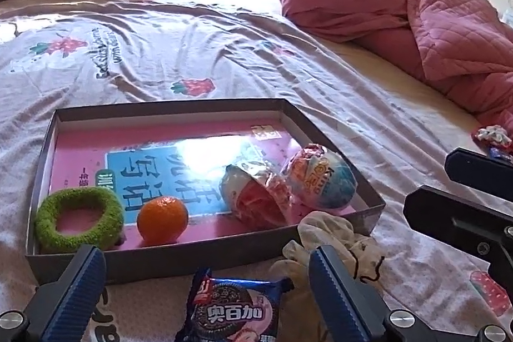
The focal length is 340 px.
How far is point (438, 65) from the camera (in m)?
0.62
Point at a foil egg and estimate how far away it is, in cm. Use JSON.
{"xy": [322, 176], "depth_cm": 28.6}
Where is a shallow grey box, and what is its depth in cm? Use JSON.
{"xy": [160, 263], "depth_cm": 23.4}
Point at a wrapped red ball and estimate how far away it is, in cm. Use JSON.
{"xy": [258, 196], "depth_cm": 26.4}
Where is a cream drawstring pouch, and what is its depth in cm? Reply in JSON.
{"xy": [333, 234], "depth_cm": 23.7}
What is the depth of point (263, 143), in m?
0.41
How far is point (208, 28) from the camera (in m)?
0.75
